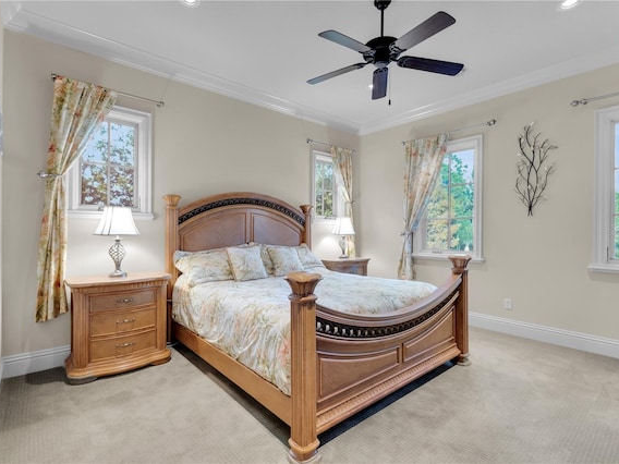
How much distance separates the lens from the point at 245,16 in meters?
2.61

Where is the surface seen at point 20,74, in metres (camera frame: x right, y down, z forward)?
(-2.39, -1.30, 2.56)

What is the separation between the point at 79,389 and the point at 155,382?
528 millimetres

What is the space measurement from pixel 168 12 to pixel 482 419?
3718 millimetres

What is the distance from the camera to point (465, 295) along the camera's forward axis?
2.97m

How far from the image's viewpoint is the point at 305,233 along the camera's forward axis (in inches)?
180

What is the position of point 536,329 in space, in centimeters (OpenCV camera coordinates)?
(249, 107, 364)

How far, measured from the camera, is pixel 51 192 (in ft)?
8.53

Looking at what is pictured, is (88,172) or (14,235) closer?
(14,235)

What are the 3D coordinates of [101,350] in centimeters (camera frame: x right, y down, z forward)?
(-167, 95, 251)

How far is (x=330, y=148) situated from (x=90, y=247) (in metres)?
3.51

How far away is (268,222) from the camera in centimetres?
414

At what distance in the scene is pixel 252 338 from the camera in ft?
6.71

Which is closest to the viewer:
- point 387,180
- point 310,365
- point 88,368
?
point 310,365

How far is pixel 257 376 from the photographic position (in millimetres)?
2024

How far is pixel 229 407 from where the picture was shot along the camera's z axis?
7.01ft

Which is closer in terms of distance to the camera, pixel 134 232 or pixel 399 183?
pixel 134 232

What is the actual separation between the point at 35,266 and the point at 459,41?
422 cm

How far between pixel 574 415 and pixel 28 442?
3.30m

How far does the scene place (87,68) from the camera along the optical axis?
289cm

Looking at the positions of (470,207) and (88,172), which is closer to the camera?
(88,172)

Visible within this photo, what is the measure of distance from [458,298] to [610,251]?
1680 millimetres

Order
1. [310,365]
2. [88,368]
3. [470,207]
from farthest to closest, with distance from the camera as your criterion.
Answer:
[470,207], [88,368], [310,365]
